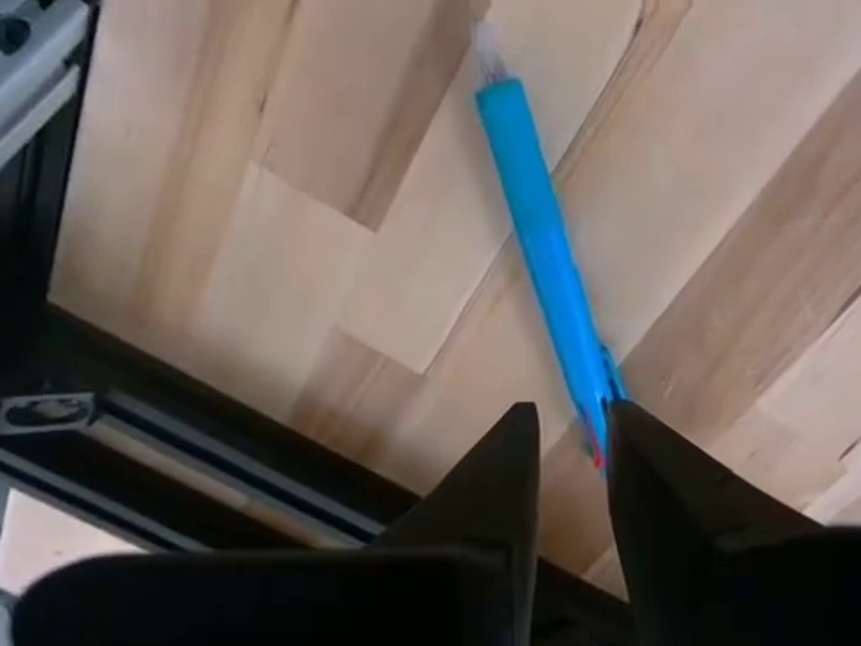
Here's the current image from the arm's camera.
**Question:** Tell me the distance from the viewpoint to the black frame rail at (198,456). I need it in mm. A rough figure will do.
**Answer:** 203 millimetres

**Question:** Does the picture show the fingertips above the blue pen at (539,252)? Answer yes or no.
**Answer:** No

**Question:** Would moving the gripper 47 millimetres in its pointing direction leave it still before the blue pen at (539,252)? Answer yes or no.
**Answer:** Yes

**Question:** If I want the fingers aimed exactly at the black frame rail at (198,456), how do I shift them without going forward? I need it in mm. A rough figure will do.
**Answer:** 123 millimetres left, 59 millimetres down

